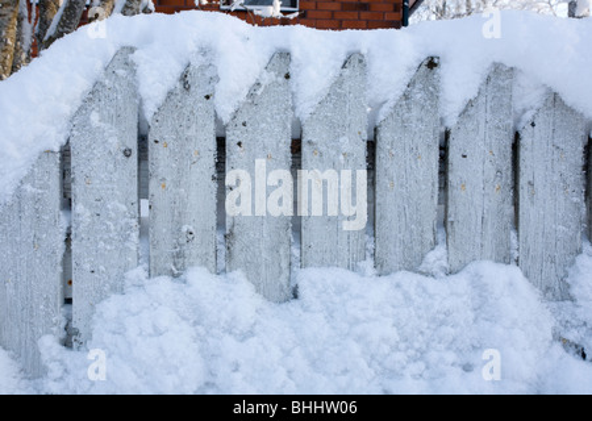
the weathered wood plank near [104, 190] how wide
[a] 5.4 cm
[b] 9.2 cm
b
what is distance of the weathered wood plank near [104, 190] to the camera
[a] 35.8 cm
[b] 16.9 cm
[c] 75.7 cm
c
